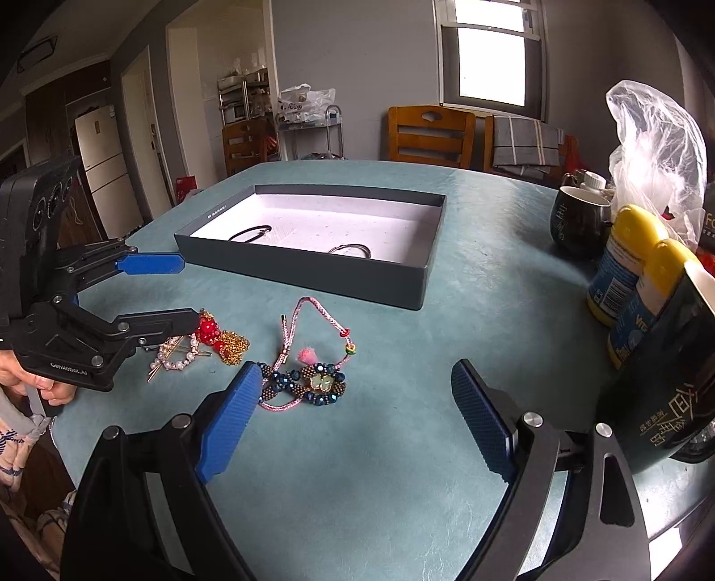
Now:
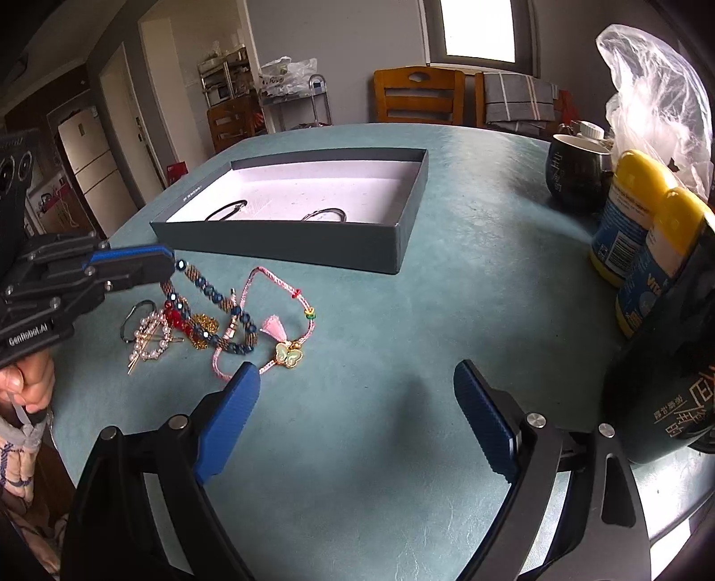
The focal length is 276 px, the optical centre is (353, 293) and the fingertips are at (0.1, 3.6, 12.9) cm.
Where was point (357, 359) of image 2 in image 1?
[385, 382]
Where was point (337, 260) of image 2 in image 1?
[364, 294]
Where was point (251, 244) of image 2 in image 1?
[279, 270]
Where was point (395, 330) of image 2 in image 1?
[418, 358]
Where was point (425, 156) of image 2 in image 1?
[444, 202]
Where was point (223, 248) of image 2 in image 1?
[247, 270]
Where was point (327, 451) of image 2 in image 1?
[360, 461]
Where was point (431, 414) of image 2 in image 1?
[451, 430]
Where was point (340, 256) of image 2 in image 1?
[367, 290]
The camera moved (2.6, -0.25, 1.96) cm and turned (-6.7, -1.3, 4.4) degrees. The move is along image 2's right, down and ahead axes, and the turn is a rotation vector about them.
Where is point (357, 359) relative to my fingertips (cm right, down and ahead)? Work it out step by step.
Same point in image 1: (385, 382)
Lens distortion: small
With the camera's turn undone = (385, 382) rotated by (6.7, 1.3, -4.4) degrees = (396, 345)
Parallax in x = 396 - 357 = 39 px
Pixels from centre = 396 - 353 = 43 px
Depth = (focal length · move right - pixels from centre · move ahead) / parallax = (276 · 2.6 - 43 · 1.96) / 39 = (717.6 - 84.28) / 39 = 633.32 / 39 = 16.2 cm
Right of the camera = (x - centre x) · depth / focal length = (357 - 353) · 16.2 / 276 = 0.2 cm
Down from the camera = (y - centre y) · depth / focal length = (359 - 293) · 16.2 / 276 = 3.9 cm
From the fingertips = (right, down, depth) - fingertips = (0.2, 3.9, 16.2) - (0.1, 3.6, 12.9) = (0.1, 0.3, 3.3) cm
Is that point where the fingertips would close? no
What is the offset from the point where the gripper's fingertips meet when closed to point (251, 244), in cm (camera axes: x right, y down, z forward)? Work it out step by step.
Same point in image 1: (279, 270)
Lens distortion: too large to triangulate
Estimated depth ≈ 22.2 cm
Right of the camera ≈ -8.7 cm
Down from the camera ≈ -4.2 cm
From the fingertips = (right, down, depth) - fingertips = (-8.7, -4.2, 22.2) - (0.1, 3.6, 12.9) = (-8.8, -7.8, 9.3) cm
Is that point where the fingertips would close? no
